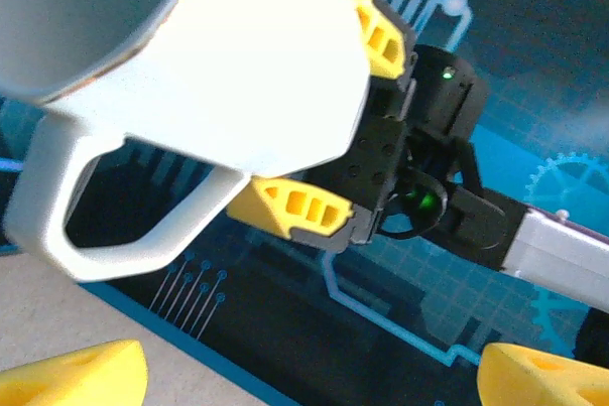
The separation between the fingertips and the handle measures 72 millimeters.
Your fingertips get to the mug if you move the hand 16 millimeters to the left, 62 millimeters up and 23 millimeters forward.
